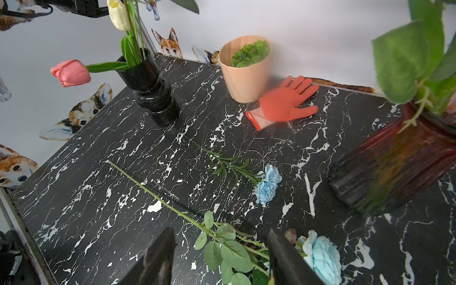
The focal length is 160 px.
Aligning the TCP with the aqua bloom at 265,189 requires a shift to the right.
The approach-axis offset between the TCP and the aqua bloom at 265,189 is sixteen centimetres.
